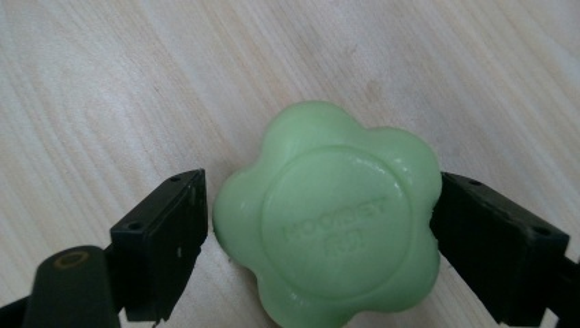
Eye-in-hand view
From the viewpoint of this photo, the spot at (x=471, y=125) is 11 centimeters away.
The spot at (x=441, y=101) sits 11 centimeters from the camera.
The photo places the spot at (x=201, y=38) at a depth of 11 centimeters.
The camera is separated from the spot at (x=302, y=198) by 8 centimeters.
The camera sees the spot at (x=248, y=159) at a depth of 11 centimeters.
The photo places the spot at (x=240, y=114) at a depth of 11 centimeters.
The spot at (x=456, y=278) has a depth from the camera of 11 centimeters.
